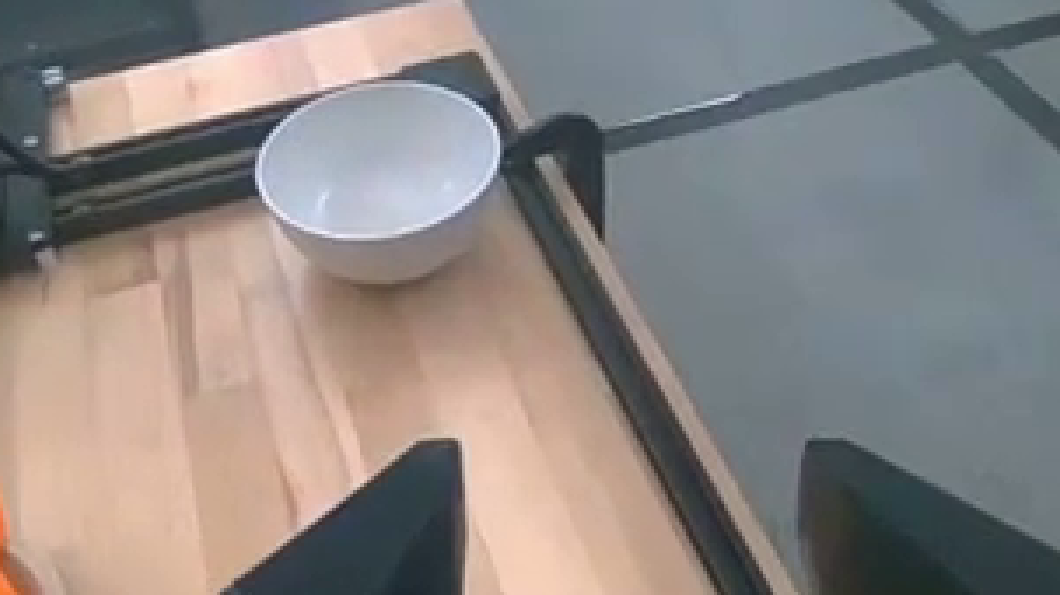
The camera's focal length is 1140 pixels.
Q: Does the bowl at (376, 166) measure wider than 59mm across?
A: yes
Q: Camera-to-bowl at (376, 166) range in mm? No need to be exact.
A: 751mm
